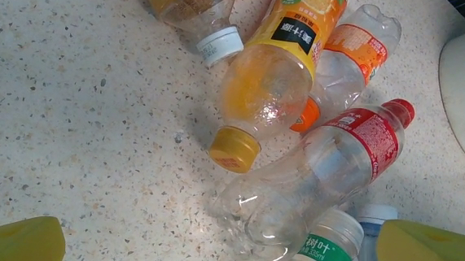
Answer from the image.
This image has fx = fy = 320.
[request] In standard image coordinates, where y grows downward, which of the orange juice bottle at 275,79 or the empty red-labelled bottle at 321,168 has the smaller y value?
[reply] The orange juice bottle
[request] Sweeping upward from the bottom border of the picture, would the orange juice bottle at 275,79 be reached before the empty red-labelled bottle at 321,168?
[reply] No
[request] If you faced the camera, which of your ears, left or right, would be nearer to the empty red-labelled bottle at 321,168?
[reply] Left
